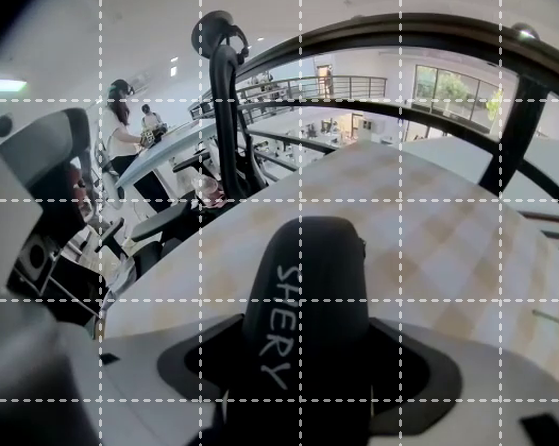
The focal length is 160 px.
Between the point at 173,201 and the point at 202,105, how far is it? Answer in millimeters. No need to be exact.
Close to 1338 millimetres.
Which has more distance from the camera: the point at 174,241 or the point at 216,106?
The point at 174,241 is deeper.
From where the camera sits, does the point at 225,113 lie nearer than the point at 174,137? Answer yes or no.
yes
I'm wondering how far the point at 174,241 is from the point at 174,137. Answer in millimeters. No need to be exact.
Around 950 millimetres.
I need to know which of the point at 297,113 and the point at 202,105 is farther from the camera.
Looks like the point at 297,113.
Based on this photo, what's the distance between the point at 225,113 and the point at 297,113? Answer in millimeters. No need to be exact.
Straight line: 4975 millimetres.
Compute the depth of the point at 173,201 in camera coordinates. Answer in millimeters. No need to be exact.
Its depth is about 1916 millimetres.
